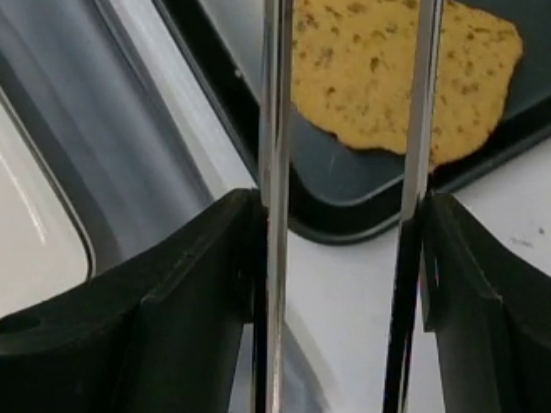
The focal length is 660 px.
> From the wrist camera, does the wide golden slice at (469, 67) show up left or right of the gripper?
I'm going with right.
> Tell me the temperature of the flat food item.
Can't tell from the photo.
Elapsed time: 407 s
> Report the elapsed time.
407 s
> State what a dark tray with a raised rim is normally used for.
It is normally used for holding, baking or serving food.
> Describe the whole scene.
A flat, golden piece with brown specks, which looks like bread or a pancake, lies on a dark tray with a raised rim. The tray rests on a white surface, with a grey area and a pale rounded object to the left. Two black gripper fingers with shiny, narrow strips reach in from the bottom.
